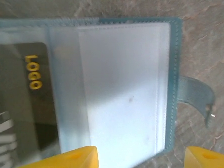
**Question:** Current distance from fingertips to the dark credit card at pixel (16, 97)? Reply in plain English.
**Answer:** The separation between the fingertips and the dark credit card at pixel (16, 97) measures 61 mm.

